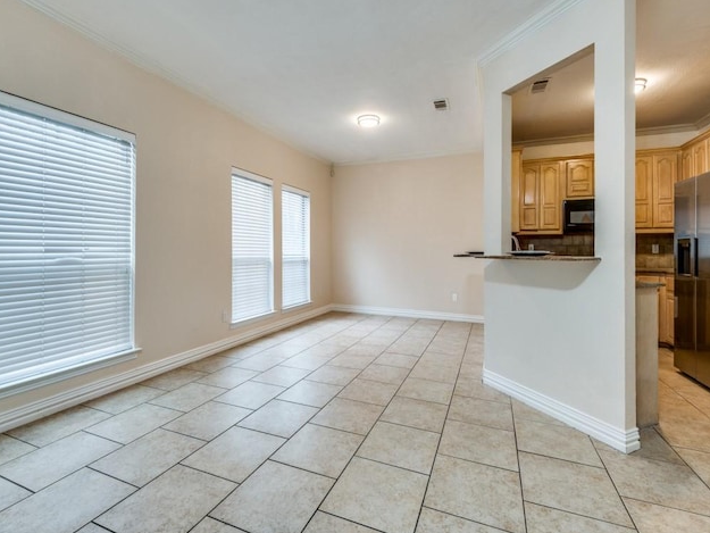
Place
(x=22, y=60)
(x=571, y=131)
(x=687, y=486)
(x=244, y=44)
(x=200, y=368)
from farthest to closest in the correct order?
(x=571, y=131)
(x=200, y=368)
(x=244, y=44)
(x=22, y=60)
(x=687, y=486)

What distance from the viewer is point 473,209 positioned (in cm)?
555

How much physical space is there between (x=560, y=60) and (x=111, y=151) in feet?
11.4

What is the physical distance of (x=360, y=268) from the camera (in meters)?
6.39

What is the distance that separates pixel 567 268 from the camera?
92.1 inches

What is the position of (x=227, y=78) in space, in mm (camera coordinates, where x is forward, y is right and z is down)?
(3337, -1236, -1819)

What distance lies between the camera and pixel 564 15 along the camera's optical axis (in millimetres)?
2313

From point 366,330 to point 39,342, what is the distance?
11.8ft

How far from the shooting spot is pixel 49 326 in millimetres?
2440

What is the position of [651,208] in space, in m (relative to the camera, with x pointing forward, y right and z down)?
(4.31, 3.70, -0.72)

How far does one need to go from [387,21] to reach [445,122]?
6.89 feet

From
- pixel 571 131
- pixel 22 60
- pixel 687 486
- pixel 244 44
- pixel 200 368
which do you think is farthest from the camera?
pixel 571 131

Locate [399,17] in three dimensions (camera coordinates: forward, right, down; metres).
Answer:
(2.48, 0.32, -1.79)

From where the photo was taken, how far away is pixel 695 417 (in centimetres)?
237

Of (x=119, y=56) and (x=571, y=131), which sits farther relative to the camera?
(x=571, y=131)

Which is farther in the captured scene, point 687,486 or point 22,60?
point 22,60

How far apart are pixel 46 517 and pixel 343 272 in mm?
5268

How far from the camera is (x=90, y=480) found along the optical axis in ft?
5.63

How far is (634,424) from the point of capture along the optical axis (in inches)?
79.5

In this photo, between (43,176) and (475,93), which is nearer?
(43,176)

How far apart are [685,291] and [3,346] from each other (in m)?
5.20

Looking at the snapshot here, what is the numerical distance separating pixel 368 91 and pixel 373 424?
3169mm

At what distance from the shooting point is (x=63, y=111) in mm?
2468
